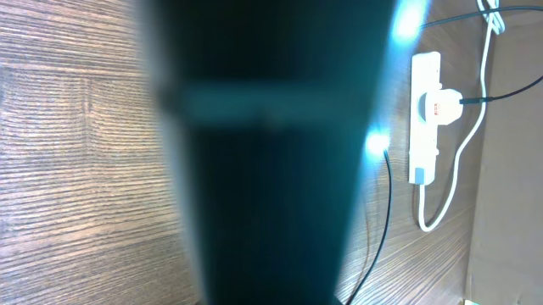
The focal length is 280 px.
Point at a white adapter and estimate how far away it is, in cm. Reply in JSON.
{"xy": [436, 106], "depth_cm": 38.6}
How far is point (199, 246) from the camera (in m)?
0.209
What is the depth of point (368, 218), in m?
0.374
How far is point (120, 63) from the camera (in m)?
0.164
